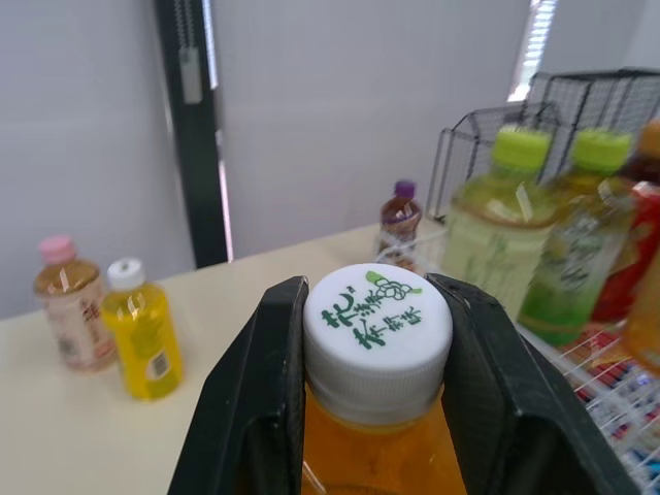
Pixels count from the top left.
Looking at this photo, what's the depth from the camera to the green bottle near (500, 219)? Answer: About 22.8 centimeters.
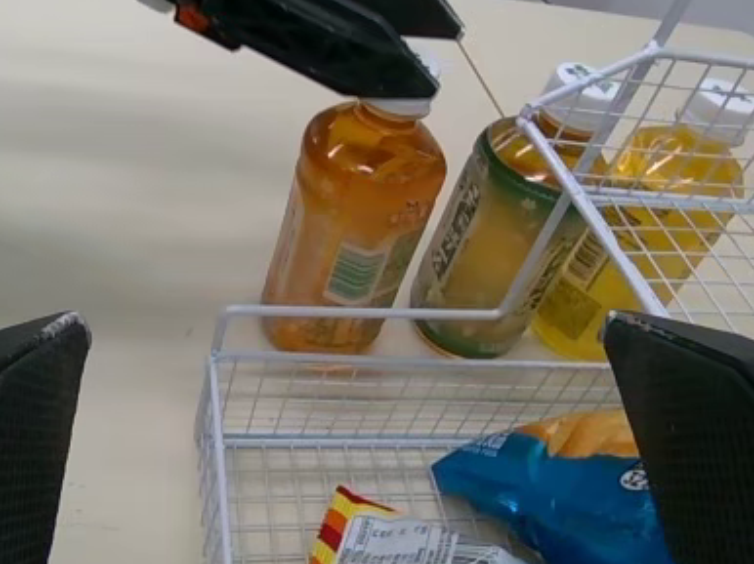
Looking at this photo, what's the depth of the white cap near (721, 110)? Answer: About 31.0 centimeters.
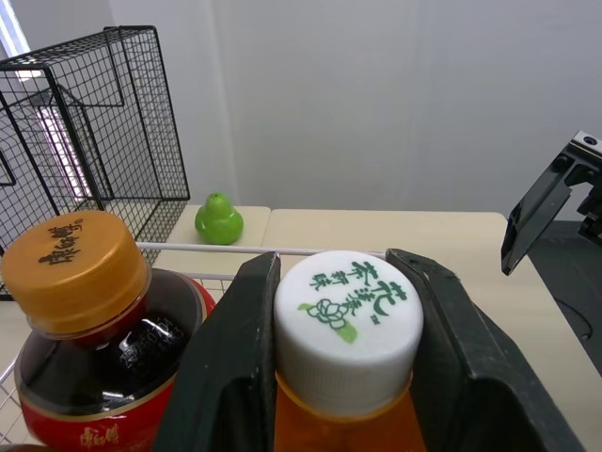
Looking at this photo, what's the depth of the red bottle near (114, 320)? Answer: About 10.0 centimeters.
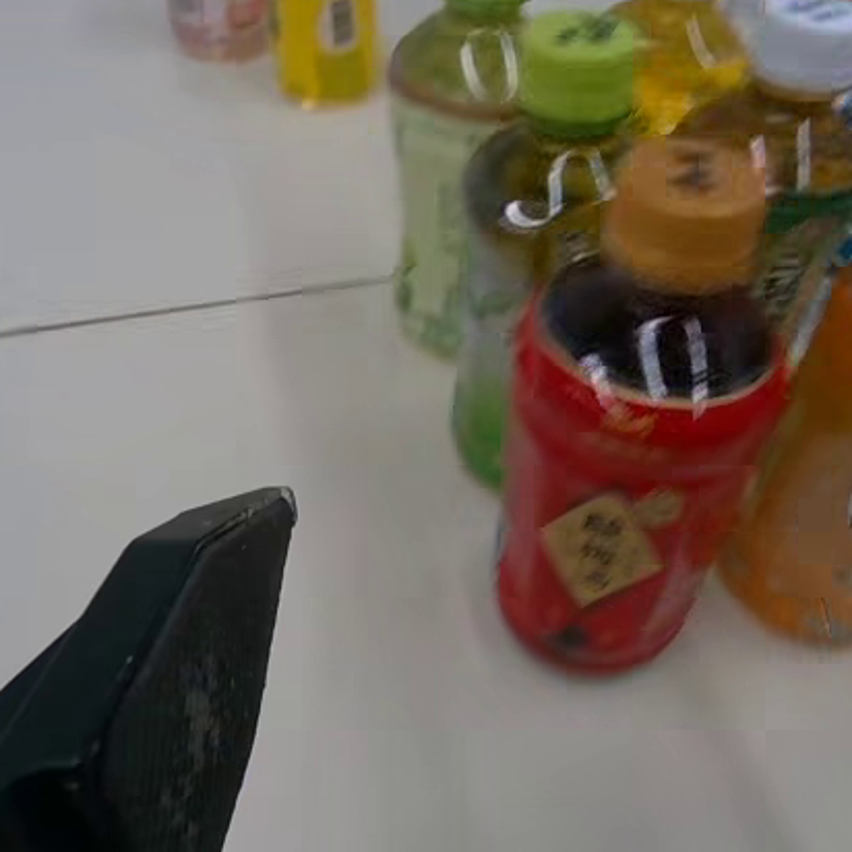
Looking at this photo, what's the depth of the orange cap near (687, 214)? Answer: About 15.1 centimeters.
